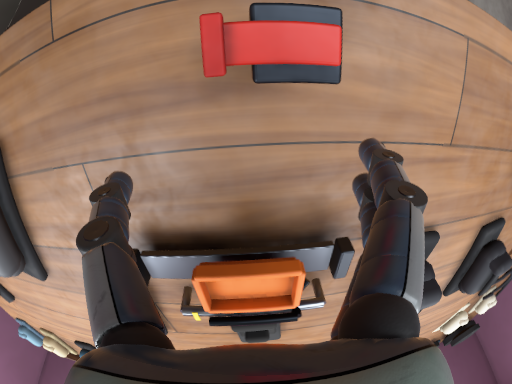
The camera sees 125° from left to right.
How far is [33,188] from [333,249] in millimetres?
413

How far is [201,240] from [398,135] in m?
0.26

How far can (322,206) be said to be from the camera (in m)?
0.26

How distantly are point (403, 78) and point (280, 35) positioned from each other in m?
0.15

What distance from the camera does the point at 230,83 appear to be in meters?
0.18

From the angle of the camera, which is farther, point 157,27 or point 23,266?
point 23,266

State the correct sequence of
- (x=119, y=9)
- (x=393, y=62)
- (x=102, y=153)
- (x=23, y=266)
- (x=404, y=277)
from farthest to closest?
(x=23, y=266) → (x=102, y=153) → (x=393, y=62) → (x=119, y=9) → (x=404, y=277)

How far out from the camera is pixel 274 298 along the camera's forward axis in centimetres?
25.7

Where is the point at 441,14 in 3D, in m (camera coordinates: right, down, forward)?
(0.192, -0.184, 0.136)

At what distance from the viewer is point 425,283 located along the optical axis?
0.26m

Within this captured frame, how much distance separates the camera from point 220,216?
0.854ft

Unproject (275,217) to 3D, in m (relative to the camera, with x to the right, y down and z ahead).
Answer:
(0.022, 0.029, 0.266)

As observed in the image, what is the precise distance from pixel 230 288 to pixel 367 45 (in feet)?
0.93

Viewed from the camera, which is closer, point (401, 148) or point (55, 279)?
point (401, 148)

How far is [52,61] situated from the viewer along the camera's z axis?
145 millimetres

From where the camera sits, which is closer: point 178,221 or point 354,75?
point 354,75

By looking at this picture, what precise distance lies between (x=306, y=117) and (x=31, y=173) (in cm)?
34.8

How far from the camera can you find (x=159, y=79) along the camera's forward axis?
0.17 m

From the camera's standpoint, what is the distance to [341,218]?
0.896ft

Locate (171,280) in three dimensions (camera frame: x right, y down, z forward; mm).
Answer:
(-130, 136, 326)

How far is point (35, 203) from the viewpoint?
0.23 m

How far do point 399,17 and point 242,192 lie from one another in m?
0.24

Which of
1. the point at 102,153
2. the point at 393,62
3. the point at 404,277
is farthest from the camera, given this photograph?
the point at 102,153
